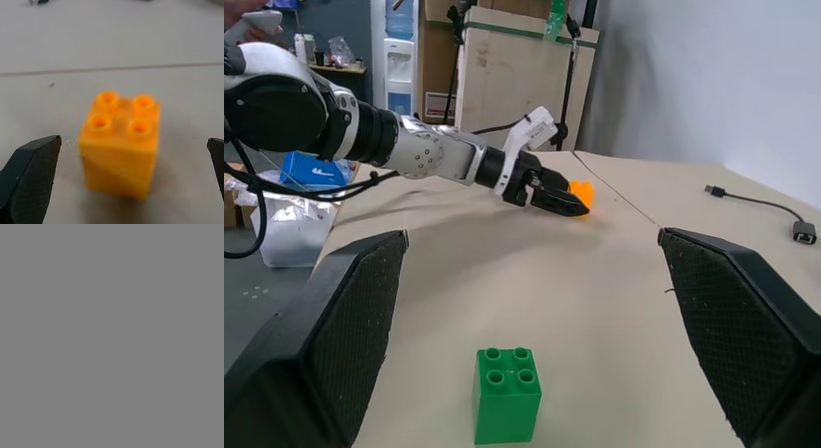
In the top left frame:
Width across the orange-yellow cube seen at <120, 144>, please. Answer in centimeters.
3.3 cm.
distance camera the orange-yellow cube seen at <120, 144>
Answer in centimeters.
9.1 cm.
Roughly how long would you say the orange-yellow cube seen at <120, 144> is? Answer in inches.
1.9 in.
